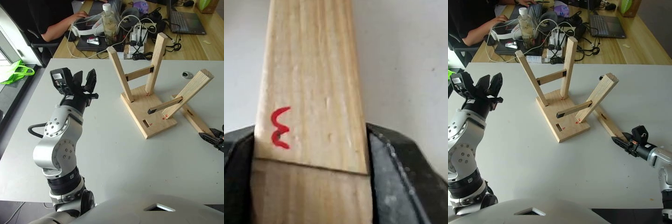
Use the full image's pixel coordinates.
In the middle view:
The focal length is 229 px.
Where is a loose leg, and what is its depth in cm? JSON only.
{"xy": [312, 70], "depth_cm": 9.3}
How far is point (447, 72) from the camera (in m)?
0.108
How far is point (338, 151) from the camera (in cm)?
7.9
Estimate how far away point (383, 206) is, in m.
0.071
